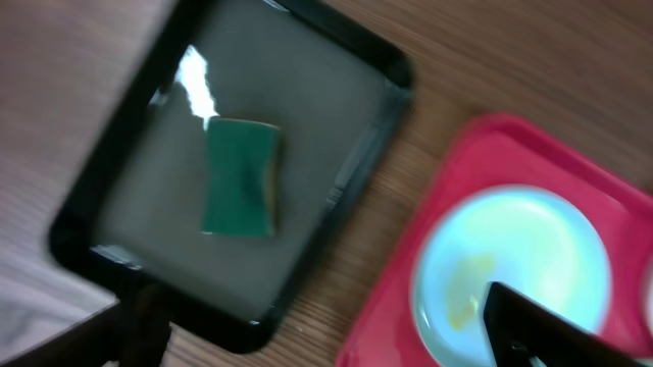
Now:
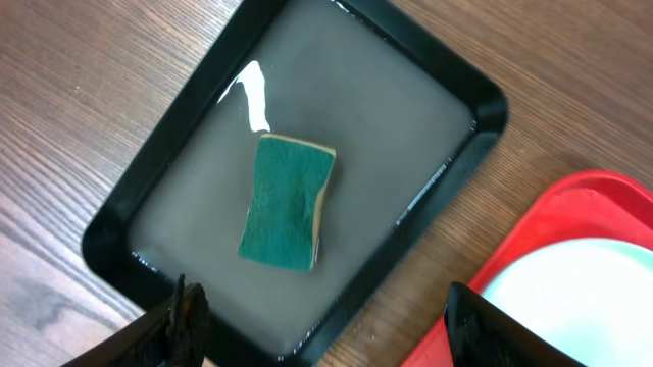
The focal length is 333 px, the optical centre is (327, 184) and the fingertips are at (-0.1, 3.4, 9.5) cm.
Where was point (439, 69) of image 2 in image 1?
[352, 43]
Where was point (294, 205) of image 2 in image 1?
[247, 179]
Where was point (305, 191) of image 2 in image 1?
[255, 164]
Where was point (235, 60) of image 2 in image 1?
[175, 56]
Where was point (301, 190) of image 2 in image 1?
[251, 163]
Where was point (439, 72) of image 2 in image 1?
[353, 46]
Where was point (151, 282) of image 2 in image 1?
[119, 272]
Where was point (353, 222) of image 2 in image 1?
[302, 189]
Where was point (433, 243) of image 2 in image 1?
[375, 197]
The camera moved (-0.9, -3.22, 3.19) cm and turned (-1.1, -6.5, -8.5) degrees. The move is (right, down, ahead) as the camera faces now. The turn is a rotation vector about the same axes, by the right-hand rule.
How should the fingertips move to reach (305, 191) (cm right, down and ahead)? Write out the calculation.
Match in image 1: (255, 164)
Lens distortion: small
Without the rotation = (255, 164) rotated by (1.1, 6.5, 8.5) degrees = (298, 150)
Disparity in y = 150 − 191 = -41 px
Pixels from centre = 150 − 184 = -34 px
Depth = (focal length × move down − pixels from centre × move ahead) ÷ disparity = (333 × (-3.22) − (-34) × 3.19) ÷ (-41) = (-1072.26 − (-108.46)) ÷ (-41) = -963.8 ÷ (-41) = 23.5 cm
Right of the camera = (x − centre x) × depth ÷ focal length = (305 − 327) × 23.5 ÷ 333 = -1.6 cm
Down from the camera = (y − centre y) × depth ÷ focal length = (191 − 184) × 23.5 ÷ 333 = 0.5 cm
Offset = (right, down, depth) − fingertips = (-1.6, 0.5, 23.5) − (-0.1, 3.4, 9.5) = (-1.5, -2.9, 14.0) cm
Would the fingertips close on that exact spot? no
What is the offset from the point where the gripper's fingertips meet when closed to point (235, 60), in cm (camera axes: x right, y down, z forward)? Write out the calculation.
Match in image 1: (175, 56)
Lens distortion: small
Without the rotation = (175, 56) rotated by (1.1, 6.5, 8.5) degrees = (237, 36)
Disparity in y = 36 − 60 = -24 px
Pixels from centre = 36 − 184 = -148 px
Depth = (focal length × move down − pixels from centre × move ahead) ÷ disparity = (333 × (-3.22) − (-148) × 3.19) ÷ (-24) = (-1072.26 − (-472.12)) ÷ (-24) = -600.14 ÷ (-24) = 25.0 cm
Right of the camera ≈ -7.0 cm
Down from the camera ≈ -9.4 cm
Offset = (right, down, depth) − fingertips = (-7.0, -9.4, 25.0) − (-0.1, 3.4, 9.5) = (-6.9, -12.8, 15.5) cm
Would the fingertips close on that exact spot? no
